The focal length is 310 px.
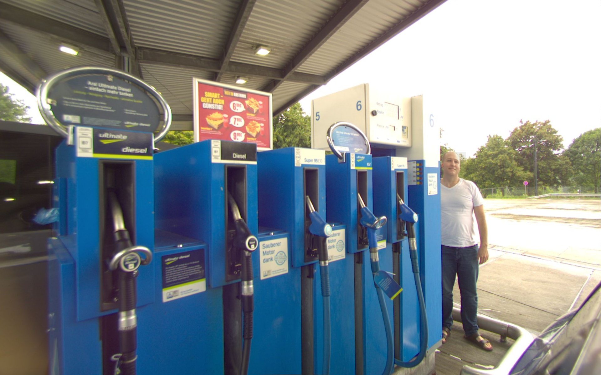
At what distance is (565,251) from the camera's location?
6.92 m

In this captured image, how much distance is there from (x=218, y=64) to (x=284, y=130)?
46 cm

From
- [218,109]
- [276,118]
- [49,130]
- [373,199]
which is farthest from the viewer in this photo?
[373,199]

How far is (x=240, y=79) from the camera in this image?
4.96 feet

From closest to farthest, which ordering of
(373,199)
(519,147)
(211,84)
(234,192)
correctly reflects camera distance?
(211,84) → (234,192) → (373,199) → (519,147)

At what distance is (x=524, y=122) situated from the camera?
5270 centimetres

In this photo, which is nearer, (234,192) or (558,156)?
(234,192)

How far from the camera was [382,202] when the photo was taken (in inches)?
1059

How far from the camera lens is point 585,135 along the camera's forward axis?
49492 mm

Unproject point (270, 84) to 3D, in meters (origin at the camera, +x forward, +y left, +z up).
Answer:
(1.43, 0.12, 0.44)

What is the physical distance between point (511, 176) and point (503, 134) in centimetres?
664

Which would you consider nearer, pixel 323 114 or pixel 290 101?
pixel 290 101

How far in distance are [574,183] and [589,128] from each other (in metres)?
10.5

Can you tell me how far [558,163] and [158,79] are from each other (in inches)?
2425

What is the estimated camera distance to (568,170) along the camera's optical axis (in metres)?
47.2

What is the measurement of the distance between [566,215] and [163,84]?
67.7 ft

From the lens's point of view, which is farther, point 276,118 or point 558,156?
point 558,156

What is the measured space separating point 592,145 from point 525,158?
30.4 ft

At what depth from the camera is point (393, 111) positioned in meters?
1.76

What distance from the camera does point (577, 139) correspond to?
166 ft

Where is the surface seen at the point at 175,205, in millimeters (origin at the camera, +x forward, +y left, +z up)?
(2304, 898, -157)

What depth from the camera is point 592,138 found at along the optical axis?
48372 mm

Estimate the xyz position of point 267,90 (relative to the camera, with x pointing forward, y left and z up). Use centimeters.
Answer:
(165, 15, 48)
